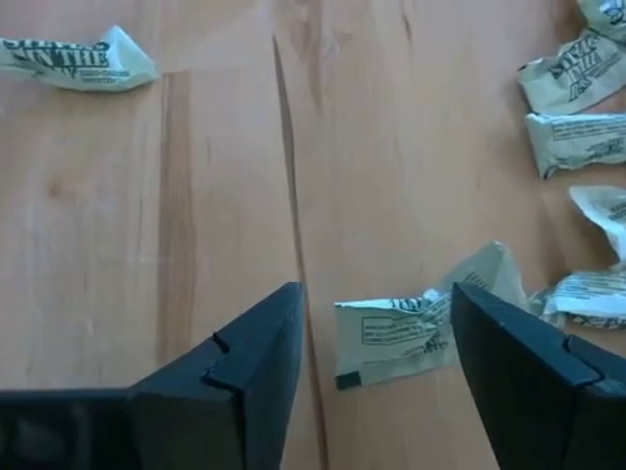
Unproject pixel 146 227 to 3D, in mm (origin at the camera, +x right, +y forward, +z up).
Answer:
(-54, 143, 2)

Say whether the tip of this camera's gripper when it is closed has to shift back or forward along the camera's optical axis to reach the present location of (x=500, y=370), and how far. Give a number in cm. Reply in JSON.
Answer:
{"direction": "back", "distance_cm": 2.8}

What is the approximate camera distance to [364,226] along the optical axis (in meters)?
0.140

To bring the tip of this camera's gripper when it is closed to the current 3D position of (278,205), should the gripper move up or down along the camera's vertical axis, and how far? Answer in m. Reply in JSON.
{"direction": "up", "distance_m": 0.028}

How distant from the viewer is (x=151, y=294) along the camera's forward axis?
134 mm

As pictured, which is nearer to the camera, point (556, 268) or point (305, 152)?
point (556, 268)

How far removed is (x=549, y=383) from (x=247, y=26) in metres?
0.168

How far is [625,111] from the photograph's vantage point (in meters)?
0.146

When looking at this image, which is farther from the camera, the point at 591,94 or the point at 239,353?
the point at 591,94

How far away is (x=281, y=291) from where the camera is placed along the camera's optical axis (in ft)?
0.325

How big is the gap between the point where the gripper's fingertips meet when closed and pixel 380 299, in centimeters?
1.3

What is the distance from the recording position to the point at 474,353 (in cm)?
9.1

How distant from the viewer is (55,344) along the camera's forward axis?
13.0 cm

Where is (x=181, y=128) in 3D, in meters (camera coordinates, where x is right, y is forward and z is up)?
(-0.047, 0.157, 0.038)

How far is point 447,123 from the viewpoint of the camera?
0.505 feet

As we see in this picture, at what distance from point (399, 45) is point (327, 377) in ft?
0.430

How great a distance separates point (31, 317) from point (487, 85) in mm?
175

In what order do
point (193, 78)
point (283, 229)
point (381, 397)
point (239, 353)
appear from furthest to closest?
point (193, 78) > point (283, 229) > point (381, 397) > point (239, 353)

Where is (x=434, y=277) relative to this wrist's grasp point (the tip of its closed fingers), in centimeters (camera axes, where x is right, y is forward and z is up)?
(1.9, 2.4, 0.5)

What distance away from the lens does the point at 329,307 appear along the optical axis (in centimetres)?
13.0

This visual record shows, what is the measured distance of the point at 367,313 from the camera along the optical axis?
4.60 inches

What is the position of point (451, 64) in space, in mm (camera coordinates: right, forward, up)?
(56, 165, 68)

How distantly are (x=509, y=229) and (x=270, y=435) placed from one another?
102 millimetres

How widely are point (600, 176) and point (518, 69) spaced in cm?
5.3

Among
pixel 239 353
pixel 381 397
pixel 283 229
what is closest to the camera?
pixel 239 353

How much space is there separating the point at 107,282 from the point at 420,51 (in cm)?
14.2

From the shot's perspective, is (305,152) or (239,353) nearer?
(239,353)
